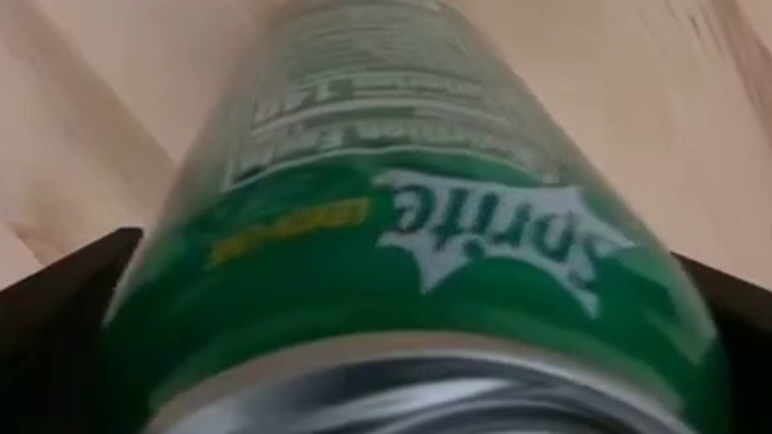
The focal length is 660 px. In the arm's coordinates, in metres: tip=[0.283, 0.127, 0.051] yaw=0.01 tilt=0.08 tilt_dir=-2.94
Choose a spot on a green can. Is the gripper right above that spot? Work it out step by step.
Green can: at (304, 261)
Going straight down, the gripper lands at: (369, 129)
Offset right in the picture: about -0.008 m
Offset up in the picture: about 0.024 m (as if seen from straight overhead; perspective puts the point's pixel below the landing spot)
Picture right, in the arm's axes = (cos(yaw), sin(yaw)) = (cos(0.01), sin(0.01)) = (1.000, 0.010)
Picture up, in the arm's axes = (-sin(yaw), cos(yaw)) = (-0.010, 1.000)
Move = offset right * picture right + offset up * picture up = -0.008 * (1.000, 0.010) + 0.024 * (-0.010, 1.000) = (-0.008, 0.024) m
Target = tip + move = (0.283, 0.127) + (-0.008, 0.024) = (0.275, 0.151) m
Distance to move = sqrt((-0.008)^2 + 0.024^2) = 0.025 m
Lined up (within 0.02 m)? 0.025 >= 0.02, so no
